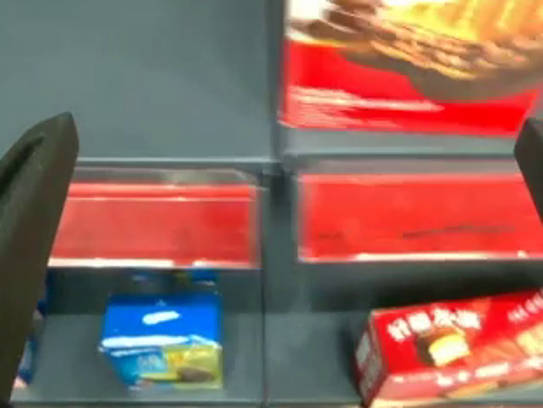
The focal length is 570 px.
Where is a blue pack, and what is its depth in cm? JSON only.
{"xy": [160, 344], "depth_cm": 47.0}
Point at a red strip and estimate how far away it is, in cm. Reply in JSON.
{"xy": [380, 216], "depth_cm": 23.4}
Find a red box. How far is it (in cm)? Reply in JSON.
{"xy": [447, 351], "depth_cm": 48.0}
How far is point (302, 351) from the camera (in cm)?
58.5
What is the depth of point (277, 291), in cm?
62.2
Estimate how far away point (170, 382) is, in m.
0.55
